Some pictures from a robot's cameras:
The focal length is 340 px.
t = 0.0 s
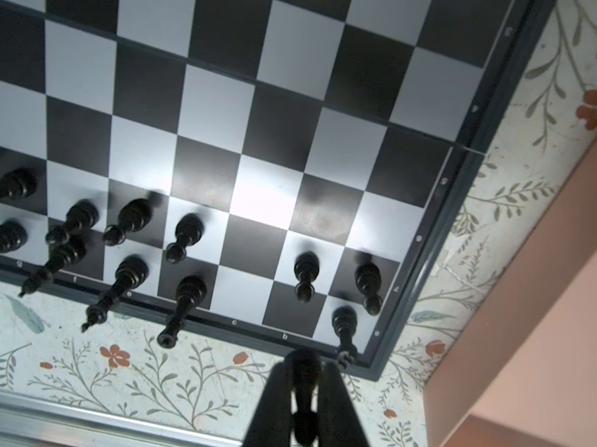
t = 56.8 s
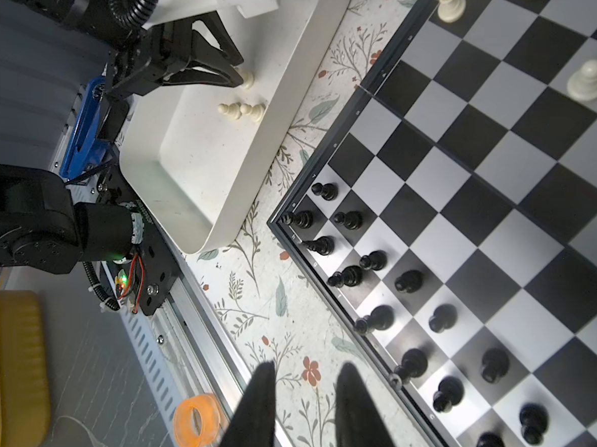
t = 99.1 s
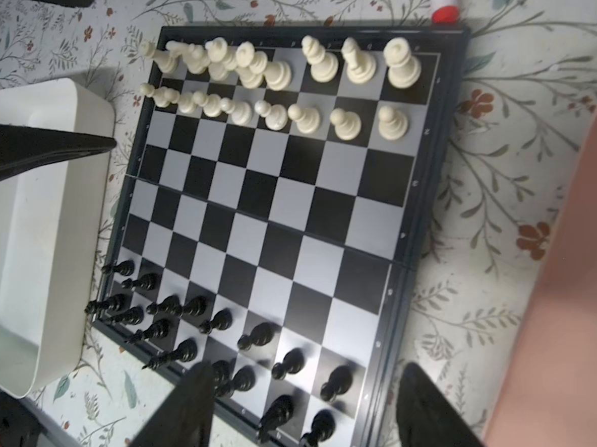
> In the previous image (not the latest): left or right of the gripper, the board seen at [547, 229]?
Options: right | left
right
